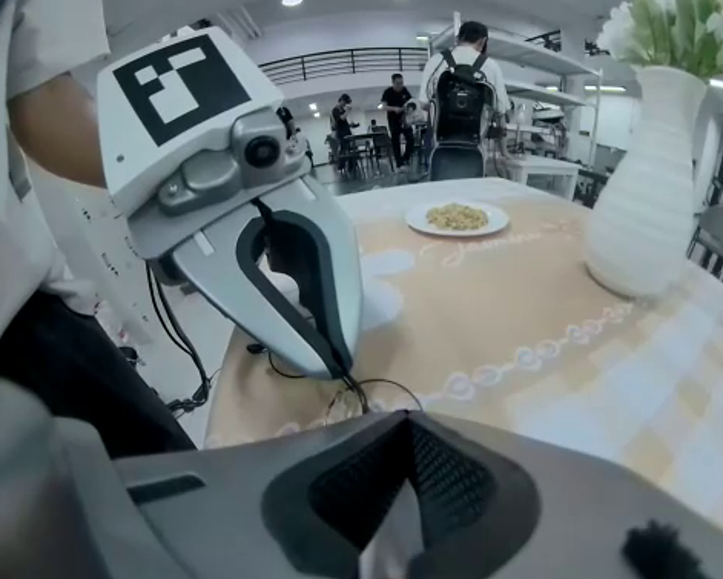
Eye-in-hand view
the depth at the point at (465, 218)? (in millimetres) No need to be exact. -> 292 mm
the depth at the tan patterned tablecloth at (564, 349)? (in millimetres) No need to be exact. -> 115 mm
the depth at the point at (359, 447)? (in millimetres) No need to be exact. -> 70 mm
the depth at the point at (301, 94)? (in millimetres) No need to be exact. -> 4360 mm
